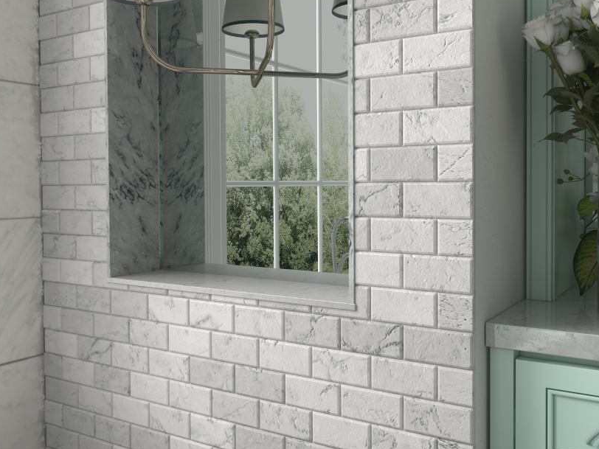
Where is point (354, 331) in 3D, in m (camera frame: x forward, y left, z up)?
(1.30, -0.11, -0.21)

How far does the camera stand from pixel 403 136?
1220mm

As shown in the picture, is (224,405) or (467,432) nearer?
(467,432)

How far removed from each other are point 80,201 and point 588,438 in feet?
4.21

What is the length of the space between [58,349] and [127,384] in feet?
0.90

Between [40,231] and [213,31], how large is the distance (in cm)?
73

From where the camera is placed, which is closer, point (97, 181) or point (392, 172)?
point (392, 172)

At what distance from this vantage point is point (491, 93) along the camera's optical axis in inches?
49.0

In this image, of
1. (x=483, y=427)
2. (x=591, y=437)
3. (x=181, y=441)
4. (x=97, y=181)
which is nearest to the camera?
(x=591, y=437)

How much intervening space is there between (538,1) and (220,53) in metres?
0.76

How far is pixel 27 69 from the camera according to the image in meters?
1.74

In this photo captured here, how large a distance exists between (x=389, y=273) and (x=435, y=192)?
0.59 ft

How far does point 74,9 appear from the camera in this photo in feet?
5.53

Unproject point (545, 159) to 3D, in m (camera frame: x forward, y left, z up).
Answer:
(1.43, -0.53, 0.14)

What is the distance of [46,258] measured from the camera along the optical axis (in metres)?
1.80

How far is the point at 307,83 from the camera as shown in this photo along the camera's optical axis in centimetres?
153

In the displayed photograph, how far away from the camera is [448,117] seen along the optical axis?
1.17m

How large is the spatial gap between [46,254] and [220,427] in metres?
0.72

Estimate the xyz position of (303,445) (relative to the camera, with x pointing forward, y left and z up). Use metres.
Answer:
(1.38, -0.01, -0.46)

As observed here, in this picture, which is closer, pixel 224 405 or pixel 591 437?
pixel 591 437

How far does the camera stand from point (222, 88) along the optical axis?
1.67 meters

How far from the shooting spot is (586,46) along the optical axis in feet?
3.93

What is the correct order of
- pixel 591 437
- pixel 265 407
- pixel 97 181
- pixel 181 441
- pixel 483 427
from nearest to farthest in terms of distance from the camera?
pixel 591 437 → pixel 483 427 → pixel 265 407 → pixel 181 441 → pixel 97 181
